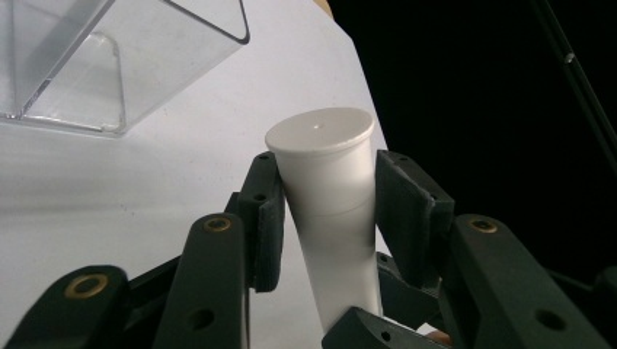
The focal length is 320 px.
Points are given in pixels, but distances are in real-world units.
Euclidean pixel (56, 34)–pixel (83, 262): 8 centimeters
range offset pixel (156, 167) behind pixel (56, 34): 8 centimeters
the white tube near (331, 189) / pixel (585, 106) distance: 101 centimeters
3D distance between pixel (137, 217) and pixel (156, 167): 3 centimeters
distance camera to pixel (137, 217): 15 centimeters
viewer distance to the white tube near (331, 189): 8 centimeters
camera-to-pixel (347, 61) distance: 47 centimeters
distance pixel (137, 218) to pixel (347, 61): 40 centimeters
